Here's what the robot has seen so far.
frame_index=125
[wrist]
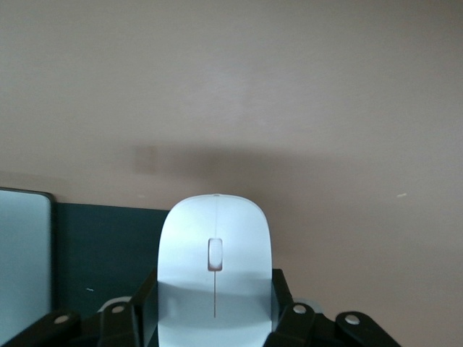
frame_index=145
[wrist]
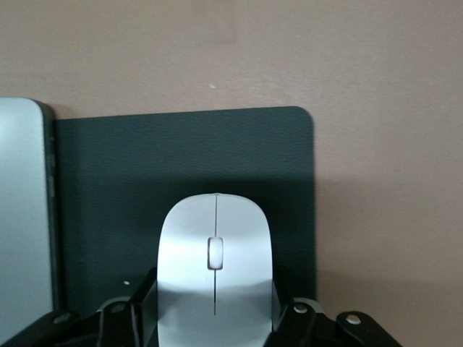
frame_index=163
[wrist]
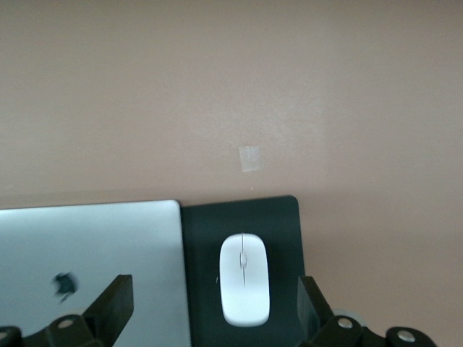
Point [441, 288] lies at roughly 13.4 inches from the camera.
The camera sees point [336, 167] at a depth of 13.4 inches.
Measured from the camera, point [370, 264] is 13.6 inches away.
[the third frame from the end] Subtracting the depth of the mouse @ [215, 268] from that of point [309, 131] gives 5.5 inches.
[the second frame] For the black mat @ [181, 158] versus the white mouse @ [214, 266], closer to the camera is the white mouse.
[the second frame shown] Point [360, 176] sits 6.0 inches from the camera.
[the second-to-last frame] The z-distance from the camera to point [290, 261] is 6.2 inches.
